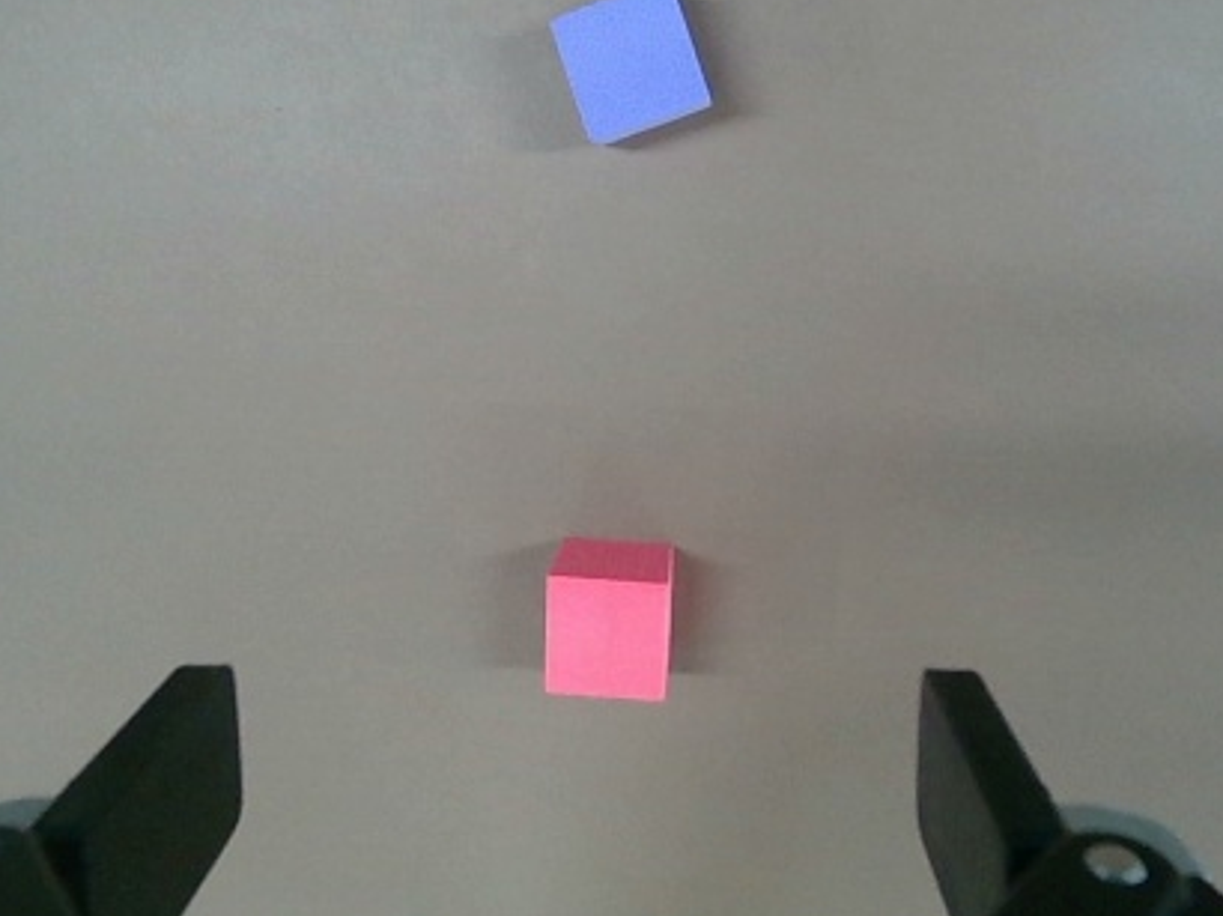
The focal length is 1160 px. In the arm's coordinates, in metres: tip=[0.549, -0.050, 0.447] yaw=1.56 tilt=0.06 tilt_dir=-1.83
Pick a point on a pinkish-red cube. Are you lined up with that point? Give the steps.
Pinkish-red cube: pixel (610, 625)
Going straight down, the gripper lands at: (679, 353)
Error right in the picture ~ -0.035 m
Error up in the picture ~ -0.130 m
Picture right, in the arm's axes = (cos(yaw), sin(yaw)) = (cos(1.56), sin(1.56)) = (0.011, 1.000)
Picture up, in the arm's axes = (-sin(yaw), cos(yaw)) = (-1.000, 0.011)
Move = error right * picture right + error up * picture up = -0.035 * (0.011, 1.000) + (-0.130) * (-1.000, 0.011) = (0.130, -0.036) m
Target = tip + move = (0.549, -0.050) + (0.130, -0.036) = (0.679, -0.086) m
Distance to move = sqrt(0.130**2 + (-0.036)**2) = 0.135 m
Lined up (within 0.02 m)? 0.135 >= 0.02, so no
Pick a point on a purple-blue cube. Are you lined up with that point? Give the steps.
Purple-blue cube: pixel (627, 61)
Going straight down, the gripper lands at: (679, 353)
Error right in the picture ~ -0.020 m
Error up in the picture ~ 0.145 m
Picture right, in the arm's axes = (cos(yaw), sin(yaw)) = (cos(1.56), sin(1.56)) = (0.011, 1.000)
Picture up, in the arm's axes = (-sin(yaw), cos(yaw)) = (-1.000, 0.011)
Move = error right * picture right + error up * picture up = -0.020 * (0.011, 1.000) + 0.145 * (-1.000, 0.011) = (-0.145, -0.018) m
Target = tip + move = (0.549, -0.050) + (-0.145, -0.018) = (0.404, -0.068) m
Distance to move = sqrt((-0.145)**2 + (-0.018)**2) = 0.146 m
Lined up (within 0.02 m)? 0.146 >= 0.02, so no
